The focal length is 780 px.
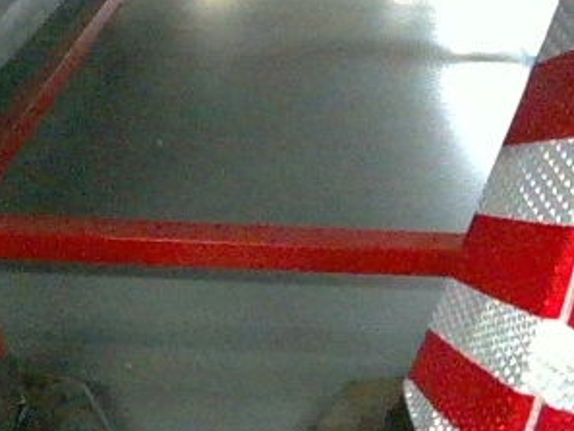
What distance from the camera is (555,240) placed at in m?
0.505

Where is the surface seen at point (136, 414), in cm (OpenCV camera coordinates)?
(-16.0, 21.2, 82.9)

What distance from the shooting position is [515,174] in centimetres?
56.1

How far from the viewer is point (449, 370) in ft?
2.124

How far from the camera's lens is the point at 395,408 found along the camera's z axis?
79.2cm

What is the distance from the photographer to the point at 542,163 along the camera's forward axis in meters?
0.526

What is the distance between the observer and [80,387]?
0.783m

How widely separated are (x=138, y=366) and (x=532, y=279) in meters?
0.510

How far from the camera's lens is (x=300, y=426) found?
2.706 ft

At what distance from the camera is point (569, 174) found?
0.494 metres

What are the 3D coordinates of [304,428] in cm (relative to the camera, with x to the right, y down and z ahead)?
(1.8, 22.4, 82.5)

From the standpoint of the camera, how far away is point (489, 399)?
578 mm

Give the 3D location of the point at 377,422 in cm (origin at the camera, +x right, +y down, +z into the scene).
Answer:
(9.2, 21.1, 80.1)
